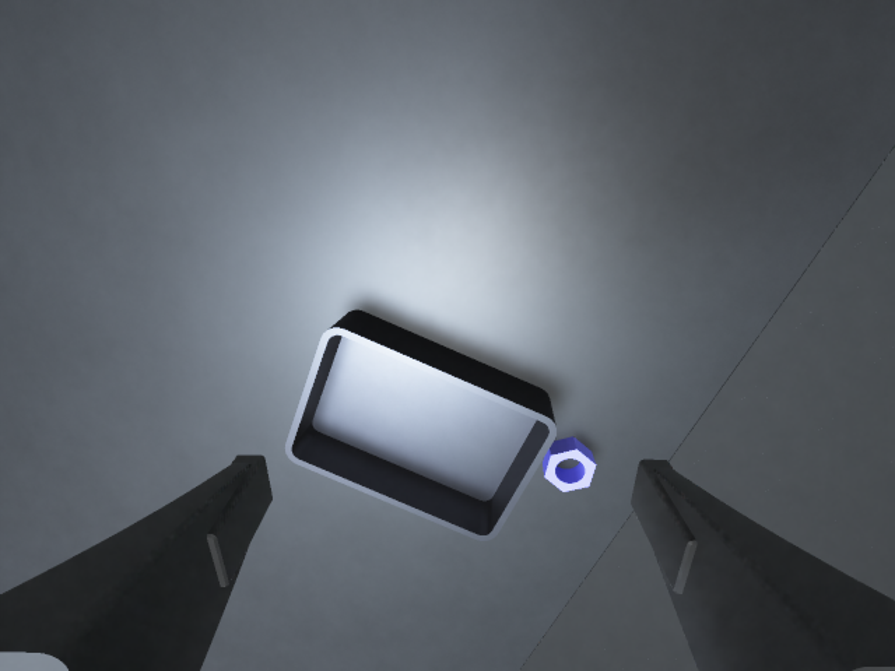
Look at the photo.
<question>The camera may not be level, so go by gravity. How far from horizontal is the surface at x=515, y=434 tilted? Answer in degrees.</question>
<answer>0</answer>
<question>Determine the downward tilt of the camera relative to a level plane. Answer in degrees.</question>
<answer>70</answer>
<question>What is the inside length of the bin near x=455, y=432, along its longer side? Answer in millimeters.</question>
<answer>151</answer>
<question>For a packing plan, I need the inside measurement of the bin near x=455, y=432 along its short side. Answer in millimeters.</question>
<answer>100</answer>
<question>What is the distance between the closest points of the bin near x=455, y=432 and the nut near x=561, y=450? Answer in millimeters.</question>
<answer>13</answer>
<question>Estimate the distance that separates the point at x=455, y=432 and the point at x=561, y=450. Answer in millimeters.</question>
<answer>77</answer>
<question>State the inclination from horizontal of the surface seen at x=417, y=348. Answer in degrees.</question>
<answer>90</answer>
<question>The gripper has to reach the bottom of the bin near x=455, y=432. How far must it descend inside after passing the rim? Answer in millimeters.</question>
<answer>36</answer>
